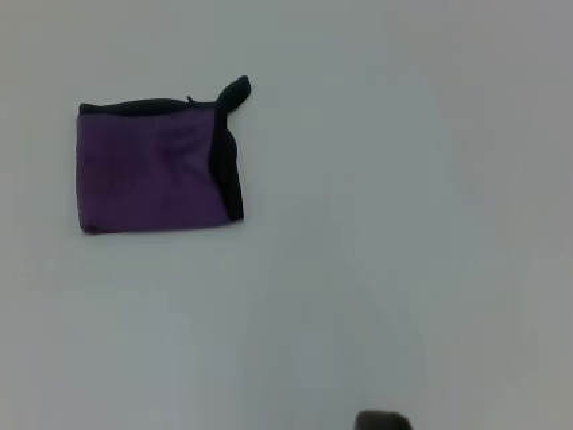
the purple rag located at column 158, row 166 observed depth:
57.3 cm
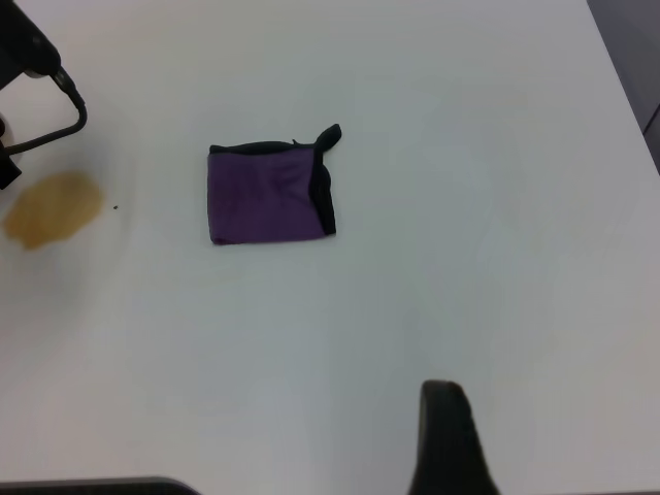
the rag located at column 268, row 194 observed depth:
57.5 cm
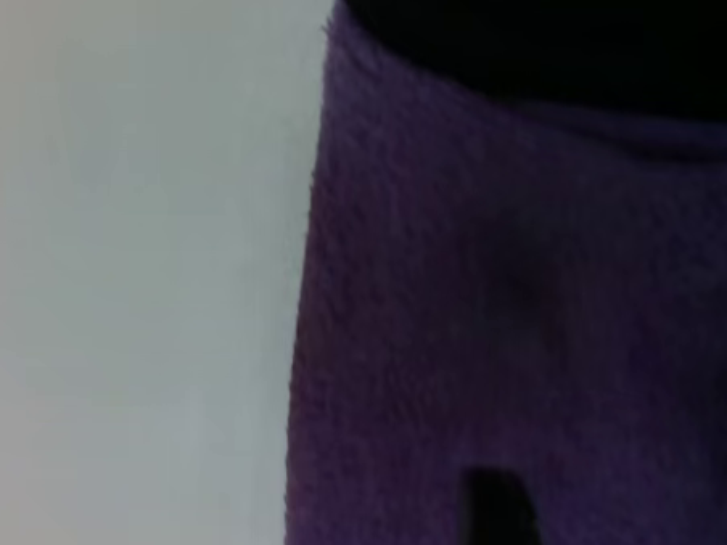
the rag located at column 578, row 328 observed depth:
16.0 cm
